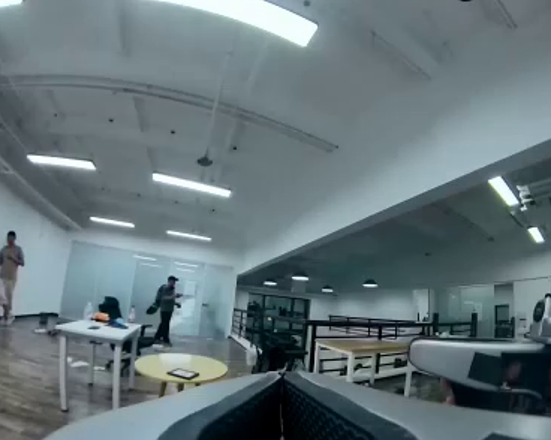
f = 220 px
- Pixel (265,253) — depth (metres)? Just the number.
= 5.007
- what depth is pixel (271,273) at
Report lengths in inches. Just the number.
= 260.0
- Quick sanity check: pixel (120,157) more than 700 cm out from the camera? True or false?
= false
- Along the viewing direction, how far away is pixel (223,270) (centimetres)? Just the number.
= 662.2
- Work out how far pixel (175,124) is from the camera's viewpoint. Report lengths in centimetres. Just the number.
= 338.4
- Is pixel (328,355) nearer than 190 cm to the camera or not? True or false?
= false
